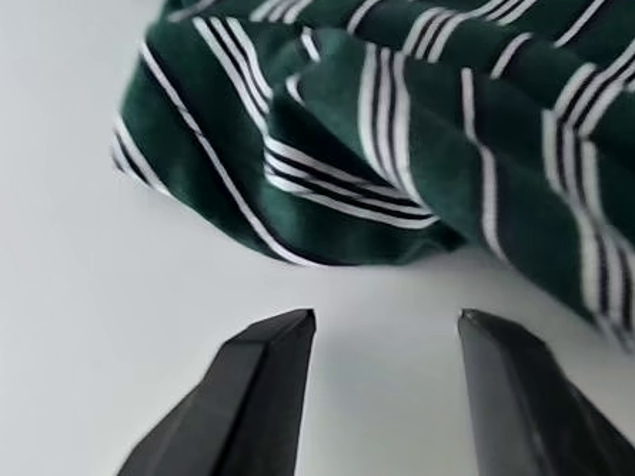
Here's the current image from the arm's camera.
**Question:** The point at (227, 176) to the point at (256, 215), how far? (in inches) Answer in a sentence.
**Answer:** It comes to 0.6 in.

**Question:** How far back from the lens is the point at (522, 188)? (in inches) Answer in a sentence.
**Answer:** I'd say 3.4 in.

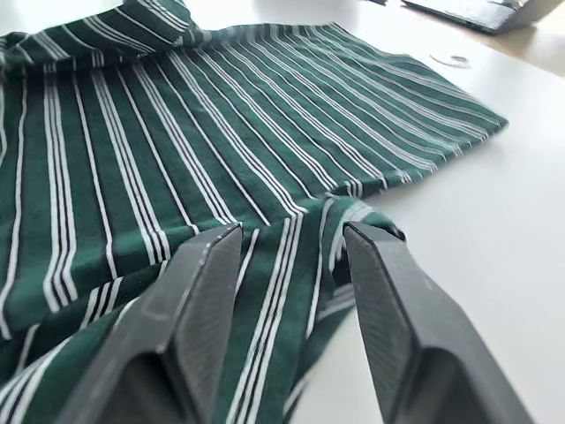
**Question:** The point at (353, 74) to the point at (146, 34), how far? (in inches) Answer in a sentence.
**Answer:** It comes to 9.0 in.

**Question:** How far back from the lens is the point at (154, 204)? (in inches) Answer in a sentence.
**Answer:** I'd say 6.5 in.

